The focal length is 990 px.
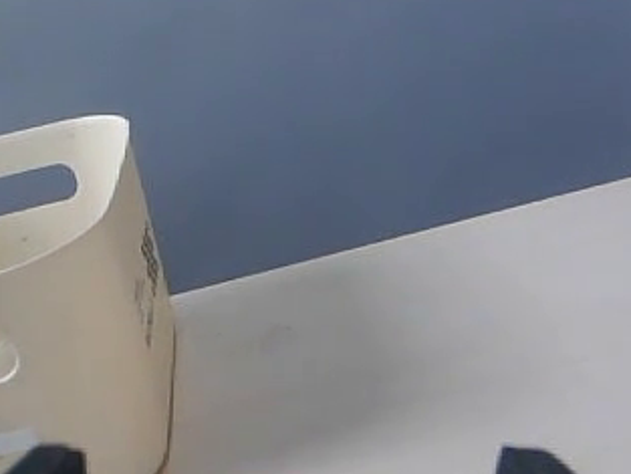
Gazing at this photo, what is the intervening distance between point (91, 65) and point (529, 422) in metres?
0.611

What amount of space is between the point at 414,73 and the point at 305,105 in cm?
11.0

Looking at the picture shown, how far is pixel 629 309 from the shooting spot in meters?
0.547

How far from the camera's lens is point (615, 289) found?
571 mm

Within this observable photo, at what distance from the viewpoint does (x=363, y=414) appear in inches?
20.13

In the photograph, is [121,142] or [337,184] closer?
[121,142]

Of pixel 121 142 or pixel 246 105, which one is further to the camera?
pixel 246 105

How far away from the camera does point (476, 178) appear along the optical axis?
1.009 metres

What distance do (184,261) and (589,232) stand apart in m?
0.492

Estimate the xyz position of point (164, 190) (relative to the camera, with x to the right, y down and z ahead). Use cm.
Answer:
(-15.1, -4.6, 99.0)

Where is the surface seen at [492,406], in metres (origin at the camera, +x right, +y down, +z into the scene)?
(0.088, 0.084, 0.494)

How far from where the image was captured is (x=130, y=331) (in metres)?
0.479

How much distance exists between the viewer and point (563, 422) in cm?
46.9

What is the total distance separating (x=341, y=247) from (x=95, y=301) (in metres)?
0.596

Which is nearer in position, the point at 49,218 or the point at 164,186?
the point at 49,218

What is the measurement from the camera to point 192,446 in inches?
20.43

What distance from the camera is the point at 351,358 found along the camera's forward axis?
0.566 m
